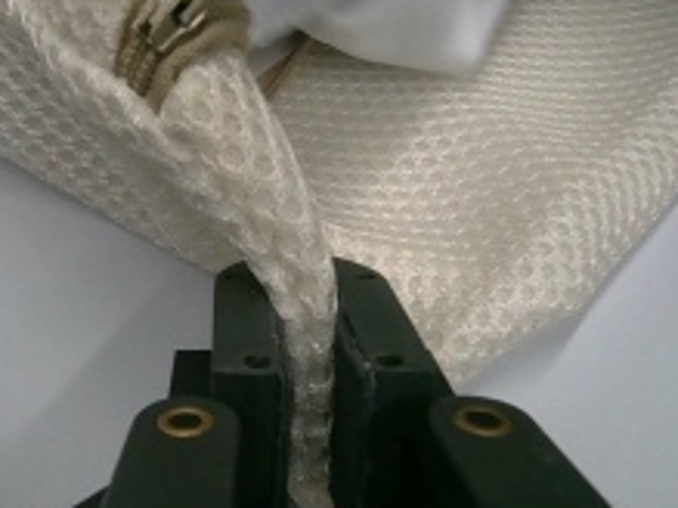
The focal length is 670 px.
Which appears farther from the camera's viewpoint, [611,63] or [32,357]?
[611,63]

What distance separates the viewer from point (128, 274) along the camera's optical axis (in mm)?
109

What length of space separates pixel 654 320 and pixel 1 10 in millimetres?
141

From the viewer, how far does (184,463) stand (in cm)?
6.2

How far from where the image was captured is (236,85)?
0.09 meters

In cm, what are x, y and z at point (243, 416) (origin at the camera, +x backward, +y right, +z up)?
(-7.5, -1.1, -1.8)

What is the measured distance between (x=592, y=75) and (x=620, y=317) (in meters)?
0.07

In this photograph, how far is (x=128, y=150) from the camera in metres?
0.10

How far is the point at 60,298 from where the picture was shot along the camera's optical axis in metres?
0.12

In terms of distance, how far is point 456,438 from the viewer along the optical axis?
69 mm

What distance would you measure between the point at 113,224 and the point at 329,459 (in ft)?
0.19

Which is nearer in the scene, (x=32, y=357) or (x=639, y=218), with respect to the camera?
(x=32, y=357)

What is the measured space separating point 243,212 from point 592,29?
0.14 metres

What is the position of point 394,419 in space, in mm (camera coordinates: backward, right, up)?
(-77, 6, -19)

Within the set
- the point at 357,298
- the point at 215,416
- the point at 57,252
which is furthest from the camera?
the point at 57,252

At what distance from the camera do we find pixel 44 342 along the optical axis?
11.1 centimetres

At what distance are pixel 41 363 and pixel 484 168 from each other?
104 millimetres

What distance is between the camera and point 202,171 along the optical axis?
0.09 metres

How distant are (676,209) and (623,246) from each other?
2.6cm

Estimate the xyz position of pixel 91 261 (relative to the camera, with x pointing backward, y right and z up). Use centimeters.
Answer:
(-11.6, -4.5, -0.1)

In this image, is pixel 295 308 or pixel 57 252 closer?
pixel 295 308

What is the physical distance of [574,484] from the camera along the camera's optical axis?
0.210 feet

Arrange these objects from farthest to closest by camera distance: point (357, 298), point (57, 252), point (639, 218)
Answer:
point (639, 218), point (57, 252), point (357, 298)
